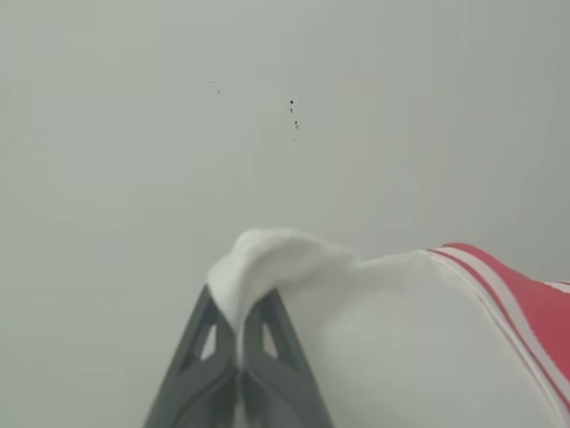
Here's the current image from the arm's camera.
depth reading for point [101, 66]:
58.8 cm.
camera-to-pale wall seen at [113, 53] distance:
59.0 cm.
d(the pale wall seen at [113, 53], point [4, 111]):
14.1 cm.
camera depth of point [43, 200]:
58.5 cm.
